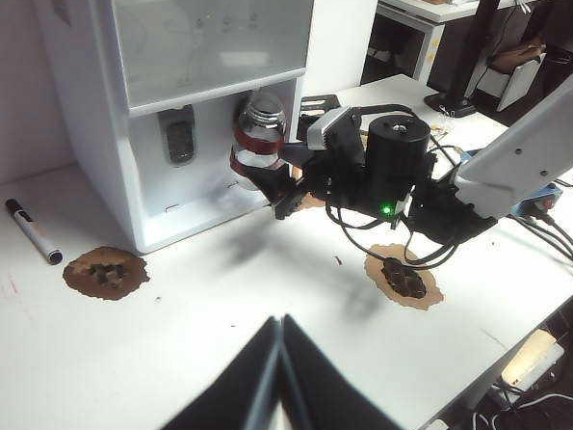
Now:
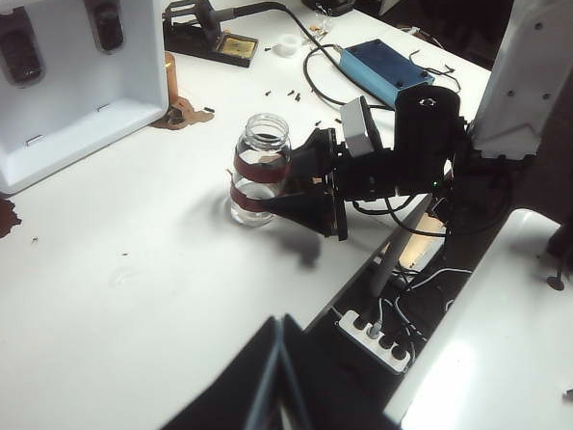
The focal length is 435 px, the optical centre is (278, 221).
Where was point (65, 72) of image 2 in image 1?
[209, 155]
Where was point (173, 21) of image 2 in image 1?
[302, 113]
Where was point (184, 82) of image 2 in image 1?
hidden
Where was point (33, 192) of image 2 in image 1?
[163, 254]
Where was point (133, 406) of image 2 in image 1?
out of view
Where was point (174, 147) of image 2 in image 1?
[289, 229]
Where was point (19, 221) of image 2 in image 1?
[148, 279]
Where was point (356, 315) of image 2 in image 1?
[445, 427]
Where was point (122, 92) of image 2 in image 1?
hidden
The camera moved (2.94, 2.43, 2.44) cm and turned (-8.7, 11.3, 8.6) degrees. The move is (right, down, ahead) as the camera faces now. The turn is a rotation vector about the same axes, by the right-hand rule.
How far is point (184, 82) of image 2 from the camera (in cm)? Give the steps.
Same point in image 1: hidden, so can't triangulate
Depth: about 70.3 cm
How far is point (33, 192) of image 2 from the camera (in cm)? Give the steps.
Same point in image 1: (163, 254)
Lens distortion: small
Without the rotation = (163, 254) rotated by (8.7, -11.3, -8.6) degrees = (67, 213)
Shift in x = 67 - 33 = 34 px
Pixels from centre = 67 - 278 = -211 px
Depth = (focal length * move right - pixels from centre * move ahead) / shift = (435 * 2.94 - (-211) * 2.44) / 34 = (1278.9 - (-514.84)) / 34 = 1793.74 / 34 = 52.8 cm
